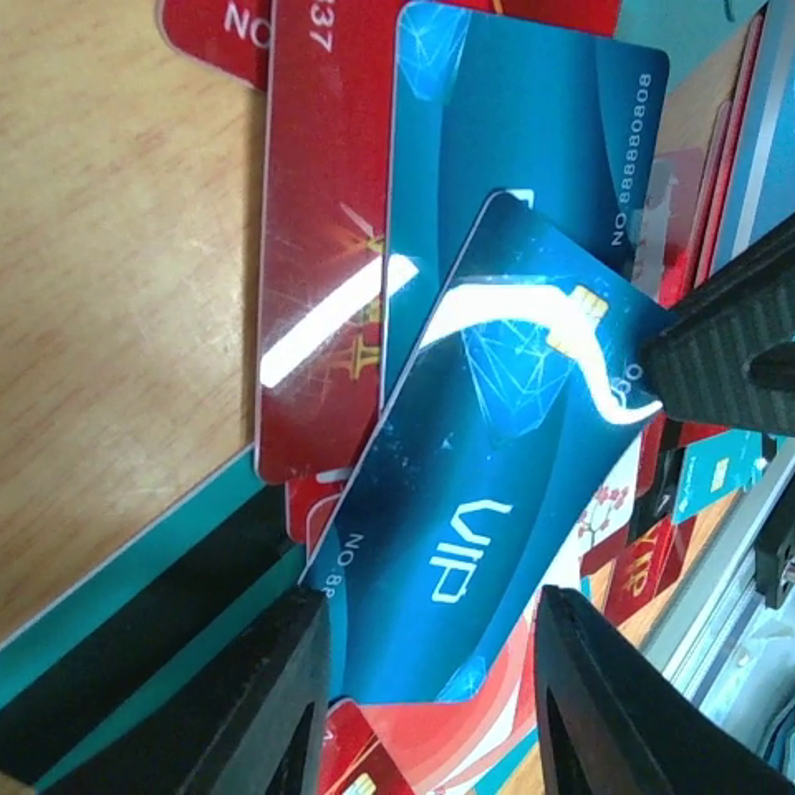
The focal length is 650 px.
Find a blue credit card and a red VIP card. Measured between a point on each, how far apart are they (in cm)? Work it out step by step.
Blue credit card: at (519, 404), depth ≈ 10.6 cm
Red VIP card: at (224, 33), depth ≈ 6.3 cm
Offset across the image ≈ 5.1 cm
Depth offset = 10.6 - 6.3 = 4.3 cm
Straight-line distance = √(offset across the image² + depth offset²) = √(5.1² + 4.3²) = 6.7 cm
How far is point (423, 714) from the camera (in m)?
0.13
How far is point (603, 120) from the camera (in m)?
0.10
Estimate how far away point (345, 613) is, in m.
0.10
